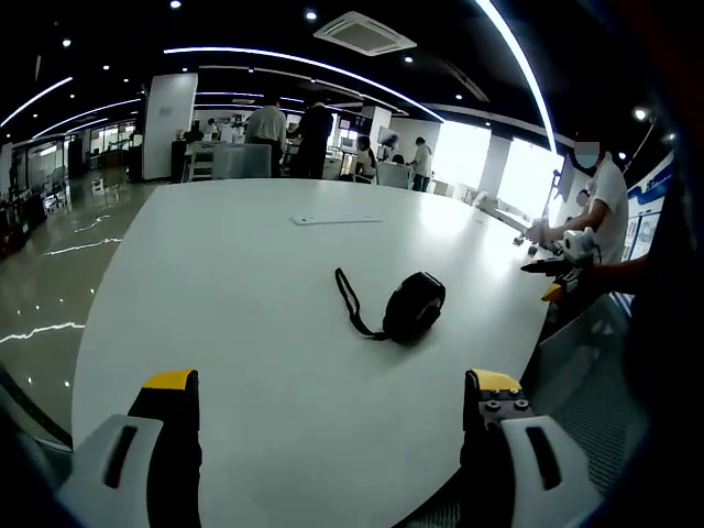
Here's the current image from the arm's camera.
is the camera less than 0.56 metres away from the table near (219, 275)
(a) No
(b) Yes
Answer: b
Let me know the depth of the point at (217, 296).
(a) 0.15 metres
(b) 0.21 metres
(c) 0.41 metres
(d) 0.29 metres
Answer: d
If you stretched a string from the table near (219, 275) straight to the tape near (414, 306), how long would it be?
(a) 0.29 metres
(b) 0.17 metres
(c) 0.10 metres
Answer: a
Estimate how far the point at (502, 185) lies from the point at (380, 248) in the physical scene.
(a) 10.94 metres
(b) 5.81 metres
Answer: b
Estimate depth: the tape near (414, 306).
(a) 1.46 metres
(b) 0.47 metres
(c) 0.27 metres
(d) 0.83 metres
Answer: c
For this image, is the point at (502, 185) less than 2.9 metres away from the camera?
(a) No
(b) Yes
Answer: a
